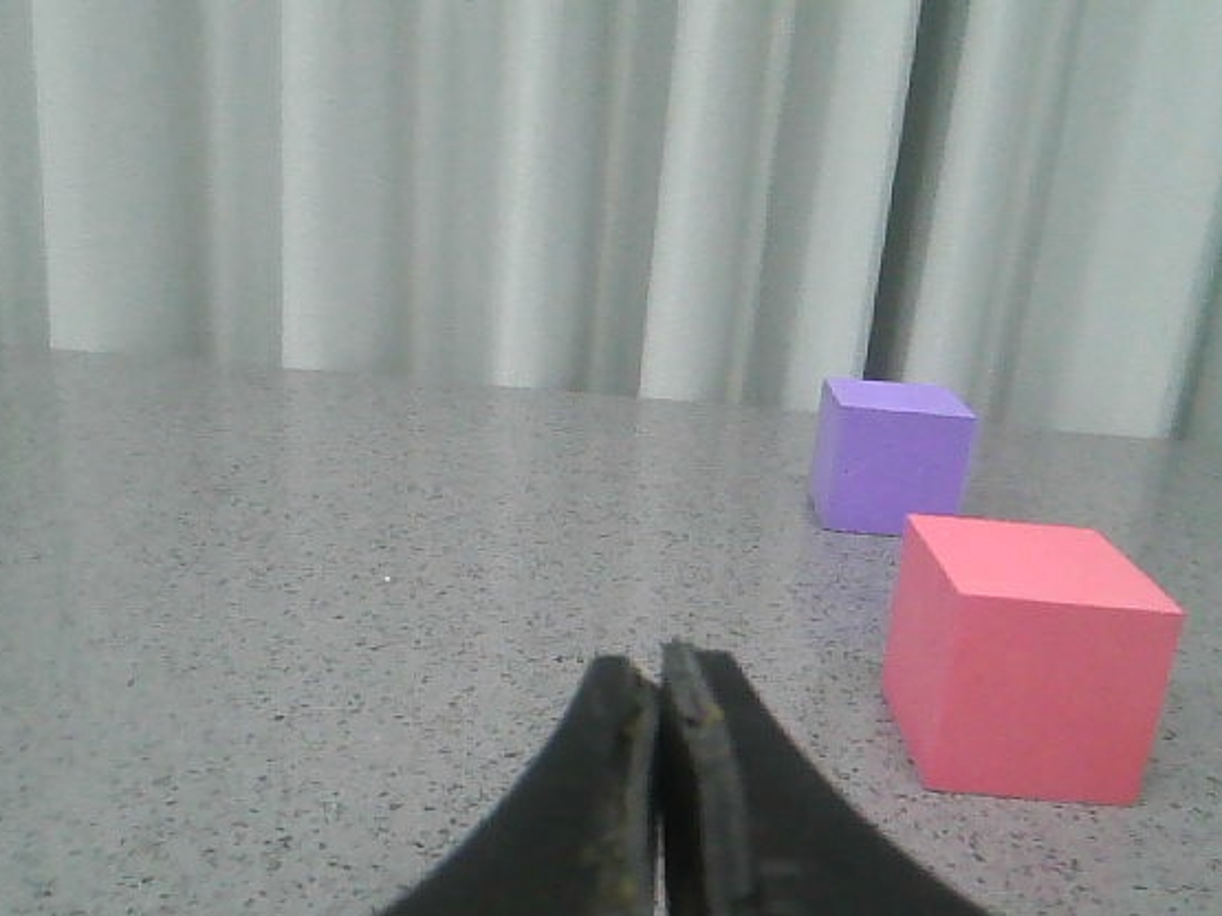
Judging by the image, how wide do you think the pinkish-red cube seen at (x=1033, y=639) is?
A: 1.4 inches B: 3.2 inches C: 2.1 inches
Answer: B
